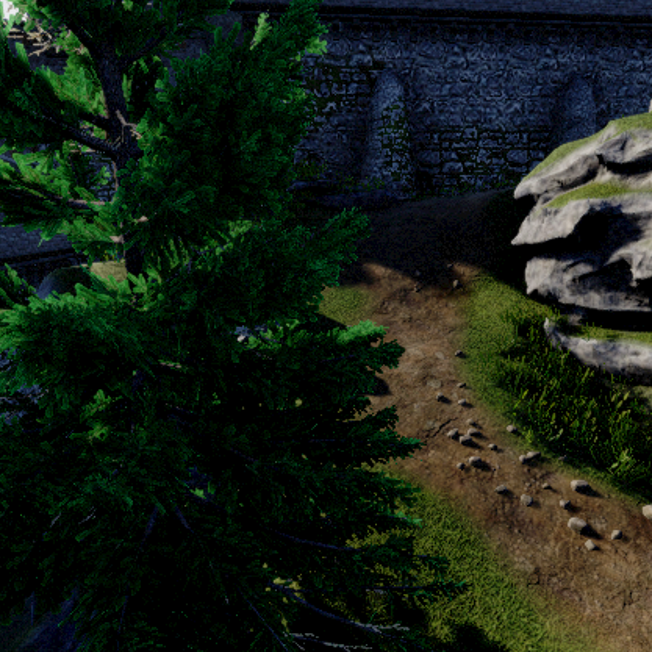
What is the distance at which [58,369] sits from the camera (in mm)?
3134

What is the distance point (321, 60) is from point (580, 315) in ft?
64.7

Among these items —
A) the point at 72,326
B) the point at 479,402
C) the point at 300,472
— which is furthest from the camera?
the point at 479,402

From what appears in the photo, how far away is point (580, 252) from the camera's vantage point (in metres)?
11.9

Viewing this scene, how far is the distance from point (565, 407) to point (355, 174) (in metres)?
19.2

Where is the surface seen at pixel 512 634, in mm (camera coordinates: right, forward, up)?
(2626, 6505, -4343)

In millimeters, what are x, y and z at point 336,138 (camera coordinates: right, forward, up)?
(694, 26751, 9530)

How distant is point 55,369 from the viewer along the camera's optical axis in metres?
3.12

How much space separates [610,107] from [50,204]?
103ft

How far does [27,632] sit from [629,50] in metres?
35.2

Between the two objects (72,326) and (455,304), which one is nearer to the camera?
(72,326)

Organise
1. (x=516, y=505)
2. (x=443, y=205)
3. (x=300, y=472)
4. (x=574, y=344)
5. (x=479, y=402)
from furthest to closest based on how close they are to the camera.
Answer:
(x=443, y=205) > (x=574, y=344) > (x=479, y=402) > (x=516, y=505) > (x=300, y=472)

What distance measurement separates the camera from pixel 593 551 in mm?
7759

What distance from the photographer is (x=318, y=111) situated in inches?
1041

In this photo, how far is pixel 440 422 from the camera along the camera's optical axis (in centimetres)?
1071

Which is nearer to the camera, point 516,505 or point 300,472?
point 300,472

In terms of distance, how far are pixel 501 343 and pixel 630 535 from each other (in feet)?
21.7

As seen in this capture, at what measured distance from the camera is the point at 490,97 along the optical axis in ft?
88.3

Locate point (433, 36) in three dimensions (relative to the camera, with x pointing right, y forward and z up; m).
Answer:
(5.52, 26.02, 14.32)

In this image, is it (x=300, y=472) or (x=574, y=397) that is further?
(x=574, y=397)

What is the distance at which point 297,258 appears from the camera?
349cm

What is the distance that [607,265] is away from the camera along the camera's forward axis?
11.4 m

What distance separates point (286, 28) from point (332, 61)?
24.4m
